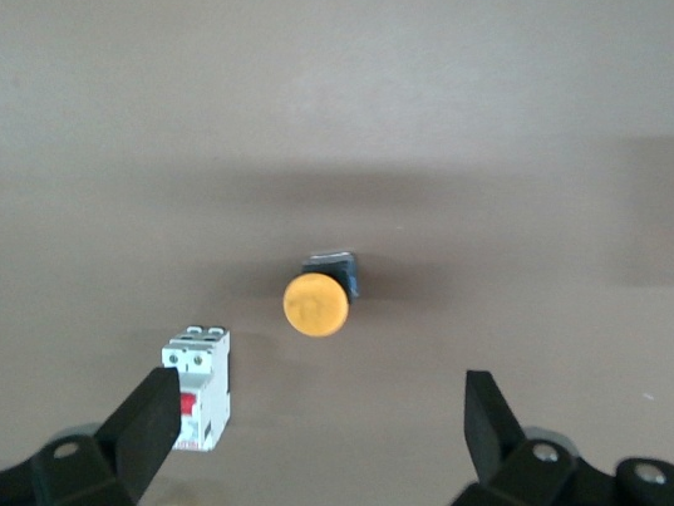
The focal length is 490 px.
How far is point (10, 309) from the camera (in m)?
0.381
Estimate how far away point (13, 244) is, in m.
0.374
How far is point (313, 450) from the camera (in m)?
0.390
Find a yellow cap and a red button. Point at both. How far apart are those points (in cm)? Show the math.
Yellow cap: pixel (315, 301), depth: about 29.0 cm
Red button: pixel (190, 402), depth: about 31.7 cm
Gap in the image plane: about 11.1 cm
Depth gap = 31.7 - 29.0 = 2.7 cm
Total distance = sqrt(gap in the image plane^2 + depth gap^2) = sqrt(11.1^2 + 2.7^2) = 11.4 cm
